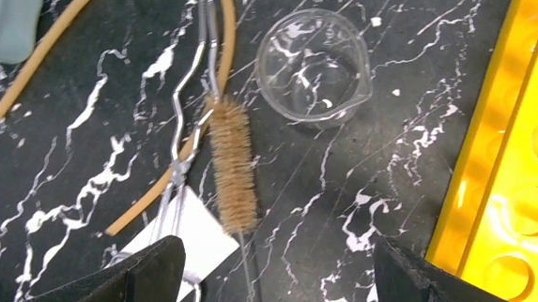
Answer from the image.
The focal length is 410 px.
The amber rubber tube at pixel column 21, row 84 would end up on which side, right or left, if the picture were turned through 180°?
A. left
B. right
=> B
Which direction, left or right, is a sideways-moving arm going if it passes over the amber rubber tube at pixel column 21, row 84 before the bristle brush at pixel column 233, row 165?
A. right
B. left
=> A
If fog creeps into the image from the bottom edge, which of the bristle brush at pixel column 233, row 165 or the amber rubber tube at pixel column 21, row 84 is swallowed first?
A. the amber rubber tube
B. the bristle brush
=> B
